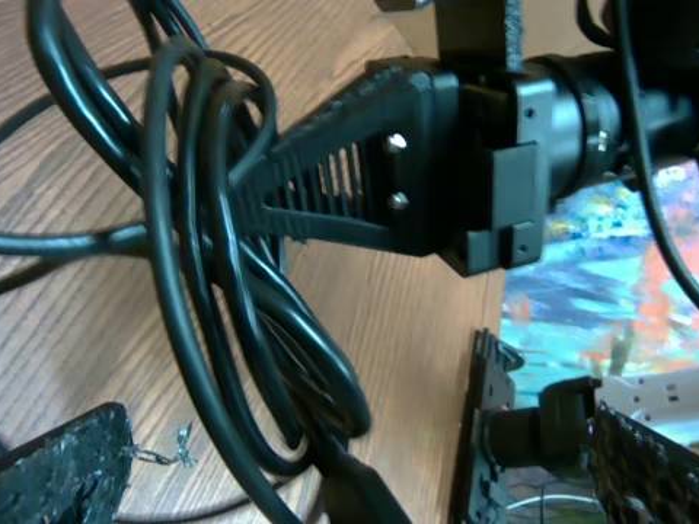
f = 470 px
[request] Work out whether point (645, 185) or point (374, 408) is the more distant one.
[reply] point (374, 408)
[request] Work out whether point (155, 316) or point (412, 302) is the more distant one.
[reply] point (412, 302)
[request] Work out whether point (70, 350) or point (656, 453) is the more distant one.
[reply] point (70, 350)
